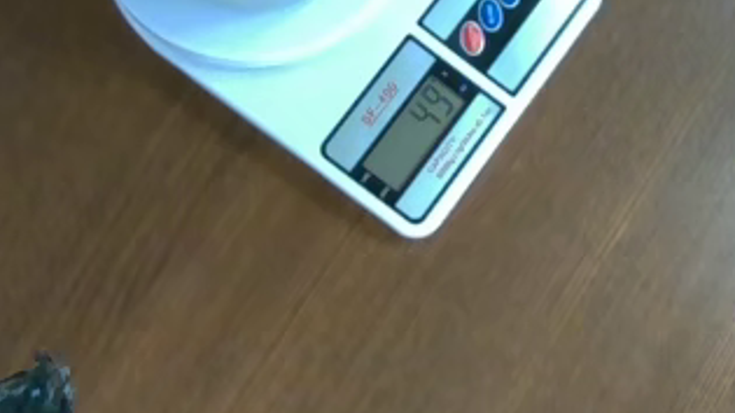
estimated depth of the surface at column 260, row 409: 0.345 metres
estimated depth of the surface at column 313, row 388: 0.345 metres
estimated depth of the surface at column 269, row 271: 0.353 metres
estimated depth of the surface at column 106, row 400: 0.351 metres
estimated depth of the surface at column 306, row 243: 0.354 metres
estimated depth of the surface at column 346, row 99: 0.339 metres
